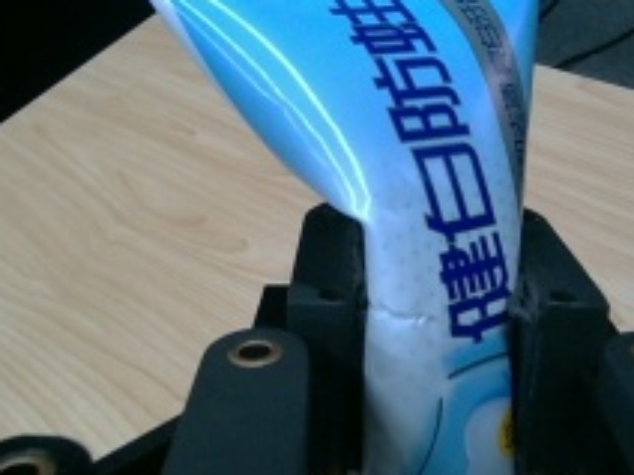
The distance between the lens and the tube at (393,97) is 8.3 cm.
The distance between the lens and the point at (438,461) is 8.2 cm.
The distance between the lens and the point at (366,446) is 8.5 cm.
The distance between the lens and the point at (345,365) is 8.1 cm.
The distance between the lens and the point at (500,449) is 8.3 cm.
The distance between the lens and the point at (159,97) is 53.5 cm.
